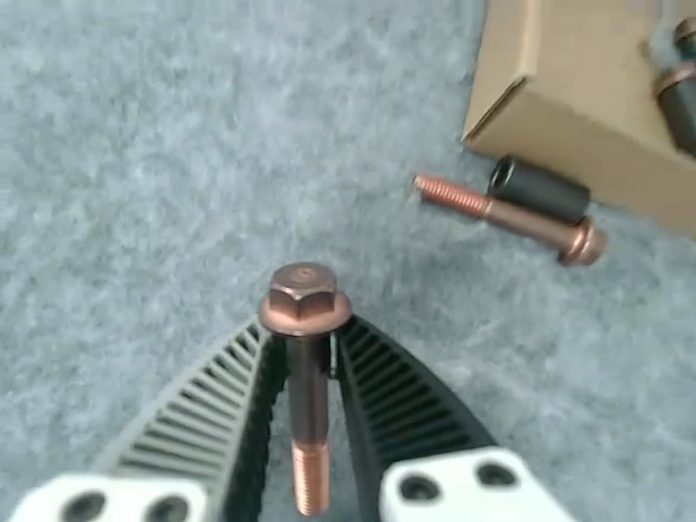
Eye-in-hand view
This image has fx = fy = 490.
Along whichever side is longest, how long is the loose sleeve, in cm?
3.7 centimeters
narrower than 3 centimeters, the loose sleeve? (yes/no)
yes
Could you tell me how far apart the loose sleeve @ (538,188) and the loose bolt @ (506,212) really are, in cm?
1.4 centimeters
